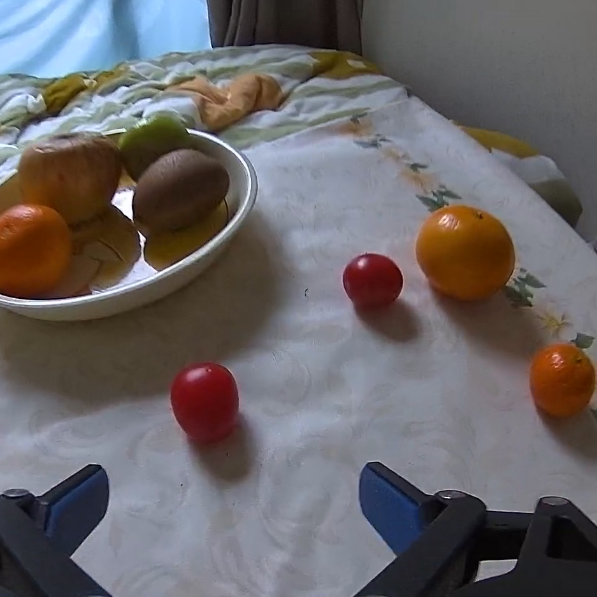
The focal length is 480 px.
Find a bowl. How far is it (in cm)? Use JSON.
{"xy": [105, 247], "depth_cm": 28.6}
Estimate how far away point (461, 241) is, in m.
0.223
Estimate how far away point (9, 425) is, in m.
0.216
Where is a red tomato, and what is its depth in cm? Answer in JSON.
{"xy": [204, 391], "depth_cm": 19.6}
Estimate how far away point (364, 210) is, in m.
0.303
